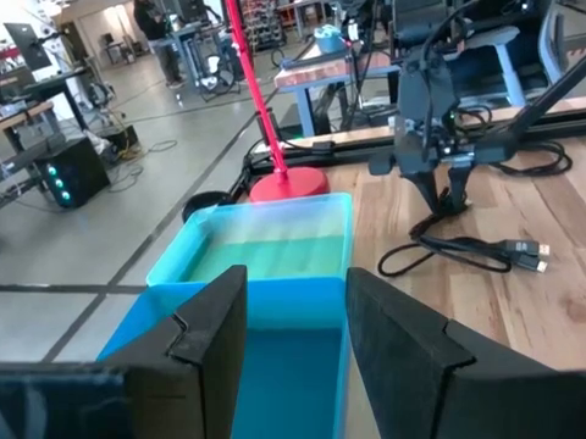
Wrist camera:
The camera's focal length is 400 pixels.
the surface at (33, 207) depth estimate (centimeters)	378.1
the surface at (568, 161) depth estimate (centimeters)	64.7
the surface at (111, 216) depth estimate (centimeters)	318.1
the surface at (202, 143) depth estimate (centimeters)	429.5
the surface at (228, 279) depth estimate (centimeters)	9.5
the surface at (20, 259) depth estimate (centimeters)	288.0
